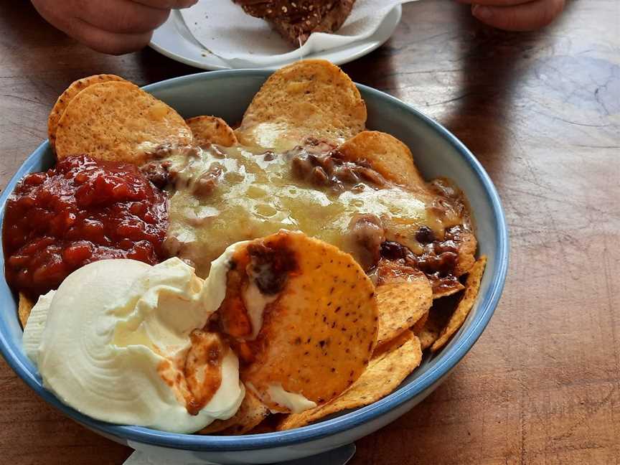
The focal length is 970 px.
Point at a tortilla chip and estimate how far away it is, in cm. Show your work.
Location: (313, 323)
Opposite edges: (287, 411), (329, 245)
Size in pixels = sqrt((329 - 287)**2 + (411 - 245)**2) = 171 px
Real size ~ 6.9 cm
Depth = focal length * real size / size in pixels = 970 * 6.9 / 171 = 39.1 cm
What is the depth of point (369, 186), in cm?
48.3
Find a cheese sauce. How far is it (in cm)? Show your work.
Location: (287, 202)
Opposite edges: (171, 197), (461, 210)
Size in pixels = sqrt((461 - 171)**2 + (210 - 197)**2) = 290 px
Real size ~ 14.0 cm
Depth = focal length * real size / size in pixels = 970 * 14.0 / 290 = 46.8 cm
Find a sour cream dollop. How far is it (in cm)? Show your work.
Location: (130, 344)
Opposite edges: (34, 308), (242, 387)
Size in pixels = sqrt((242 - 34)**2 + (387 - 308)**2) = 222 px
Real size ~ 8.7 cm
Depth = focal length * real size / size in pixels = 970 * 8.7 / 222 = 38.0 cm
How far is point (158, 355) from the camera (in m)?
0.376
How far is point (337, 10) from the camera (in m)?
0.641
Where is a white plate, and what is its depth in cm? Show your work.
Location: (199, 57)
Opposite edges: (151, 46), (390, 35)
Size in pixels = sqrt((390 - 151)**2 + (46 - 35)**2) = 239 px
Real size ~ 15.3 cm
Depth = focal length * real size / size in pixels = 970 * 15.3 / 239 = 62.1 cm
